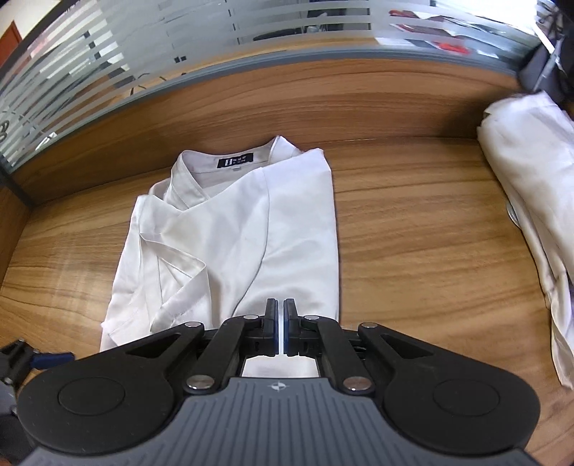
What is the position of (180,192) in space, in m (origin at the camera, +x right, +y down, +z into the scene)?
(-0.125, -0.063, 0.326)

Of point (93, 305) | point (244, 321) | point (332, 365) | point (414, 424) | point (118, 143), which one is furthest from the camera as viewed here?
point (118, 143)

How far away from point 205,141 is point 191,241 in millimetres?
166

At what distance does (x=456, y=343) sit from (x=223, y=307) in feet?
0.69

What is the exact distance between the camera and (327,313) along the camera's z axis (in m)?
0.22

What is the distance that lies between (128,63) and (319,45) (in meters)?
0.23

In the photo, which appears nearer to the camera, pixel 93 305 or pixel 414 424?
pixel 414 424

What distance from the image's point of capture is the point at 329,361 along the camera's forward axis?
0.217 ft

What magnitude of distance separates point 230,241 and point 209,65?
21.6 centimetres

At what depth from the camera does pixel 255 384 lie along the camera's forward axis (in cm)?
5.8

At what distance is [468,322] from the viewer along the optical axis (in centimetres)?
18.1

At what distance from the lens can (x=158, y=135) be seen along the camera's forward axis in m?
0.35

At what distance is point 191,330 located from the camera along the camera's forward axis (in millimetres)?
81

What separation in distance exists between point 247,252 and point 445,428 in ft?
0.79

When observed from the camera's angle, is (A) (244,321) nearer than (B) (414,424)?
No

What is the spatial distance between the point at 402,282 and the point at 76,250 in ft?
1.50

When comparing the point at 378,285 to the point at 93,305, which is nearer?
the point at 378,285

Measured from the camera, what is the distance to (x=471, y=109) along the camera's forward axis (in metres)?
0.26

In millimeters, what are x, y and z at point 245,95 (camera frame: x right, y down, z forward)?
(-40, -185, 301)

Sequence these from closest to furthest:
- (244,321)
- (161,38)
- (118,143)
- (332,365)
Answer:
(332,365) < (244,321) < (161,38) < (118,143)

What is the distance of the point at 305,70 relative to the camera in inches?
10.45

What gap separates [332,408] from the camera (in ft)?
0.16

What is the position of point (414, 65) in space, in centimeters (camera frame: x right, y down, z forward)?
(16.5, -21.2, 23.8)
